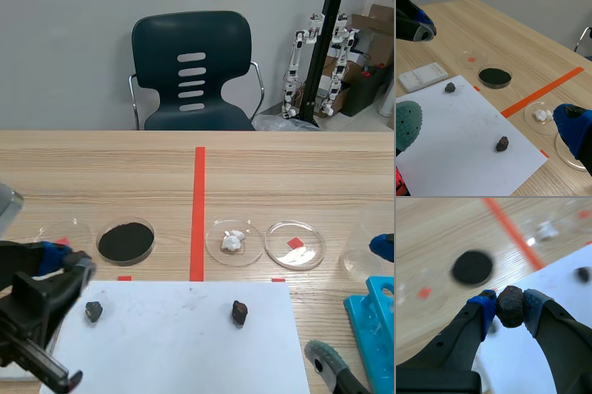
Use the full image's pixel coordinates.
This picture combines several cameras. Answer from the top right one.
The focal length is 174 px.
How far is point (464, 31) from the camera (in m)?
0.625
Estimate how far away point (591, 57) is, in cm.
112.0
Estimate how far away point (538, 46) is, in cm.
60.6
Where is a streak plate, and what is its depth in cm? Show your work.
Position in the image: (422, 76)
Endpoints: (401, 84), (444, 69)
Apparent size = sqrt((444 - 401)^2 + (84 - 69)^2) = 46 px
True size ≈ 10.4 cm
Depth = focal length * true size / apparent size = 174 * 10.4 / 46 = 39.3 cm
